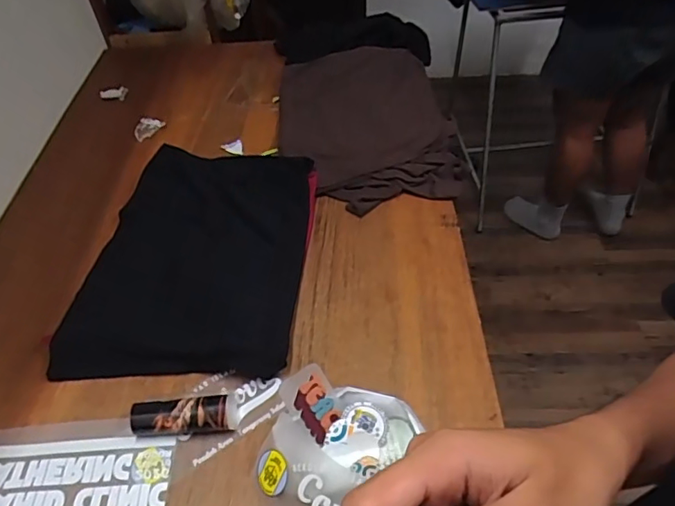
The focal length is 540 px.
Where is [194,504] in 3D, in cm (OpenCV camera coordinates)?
(-18.1, 31.9, 68.1)

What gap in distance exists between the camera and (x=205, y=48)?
4.924 ft

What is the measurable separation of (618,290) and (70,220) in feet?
5.695

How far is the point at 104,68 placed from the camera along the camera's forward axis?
58.41 inches

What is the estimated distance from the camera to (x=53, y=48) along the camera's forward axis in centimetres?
151.2

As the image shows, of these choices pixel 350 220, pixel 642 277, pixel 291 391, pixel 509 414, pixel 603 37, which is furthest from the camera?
pixel 642 277

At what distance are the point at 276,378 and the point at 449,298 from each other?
31.0 centimetres

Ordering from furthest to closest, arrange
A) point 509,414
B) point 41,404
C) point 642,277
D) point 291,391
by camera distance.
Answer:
point 642,277 > point 509,414 > point 41,404 > point 291,391

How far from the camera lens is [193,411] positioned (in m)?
0.726

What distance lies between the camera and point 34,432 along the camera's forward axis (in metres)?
0.753

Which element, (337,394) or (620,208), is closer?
(337,394)

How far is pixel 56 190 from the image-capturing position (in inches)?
44.12

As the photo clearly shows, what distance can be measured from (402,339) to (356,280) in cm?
13.7

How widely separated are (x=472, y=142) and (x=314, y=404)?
5.791ft

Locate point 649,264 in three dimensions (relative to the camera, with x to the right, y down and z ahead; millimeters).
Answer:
(1145, 42, 1976)

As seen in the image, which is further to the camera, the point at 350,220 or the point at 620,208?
the point at 620,208

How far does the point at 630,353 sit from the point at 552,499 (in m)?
1.729

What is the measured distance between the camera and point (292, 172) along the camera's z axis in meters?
1.036

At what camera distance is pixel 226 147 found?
117.1 cm

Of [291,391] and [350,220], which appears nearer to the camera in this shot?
[291,391]

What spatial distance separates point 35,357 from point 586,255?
6.056ft

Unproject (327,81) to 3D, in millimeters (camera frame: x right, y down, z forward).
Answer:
(-24, -413, 1294)

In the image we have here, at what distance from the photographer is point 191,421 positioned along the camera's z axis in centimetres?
72.2
